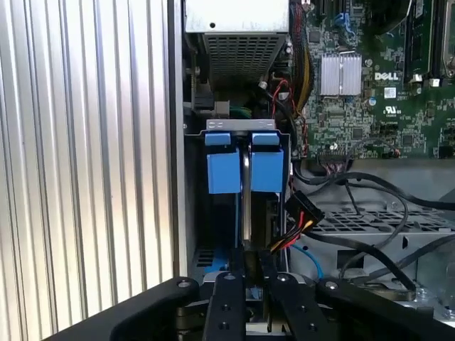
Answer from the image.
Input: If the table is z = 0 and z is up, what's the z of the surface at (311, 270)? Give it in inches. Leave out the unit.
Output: 3.8
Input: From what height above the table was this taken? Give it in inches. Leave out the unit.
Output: 13.2
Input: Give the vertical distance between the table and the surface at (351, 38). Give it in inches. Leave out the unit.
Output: 0.7
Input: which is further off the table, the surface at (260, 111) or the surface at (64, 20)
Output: surface at (260, 111)
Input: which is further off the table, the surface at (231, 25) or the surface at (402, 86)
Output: surface at (231, 25)
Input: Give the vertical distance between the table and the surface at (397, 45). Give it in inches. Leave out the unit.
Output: 0.7
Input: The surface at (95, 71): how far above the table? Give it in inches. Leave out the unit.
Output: 0.0
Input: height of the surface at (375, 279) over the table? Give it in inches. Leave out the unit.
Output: 3.9
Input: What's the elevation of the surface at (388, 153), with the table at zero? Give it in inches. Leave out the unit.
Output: 0.9
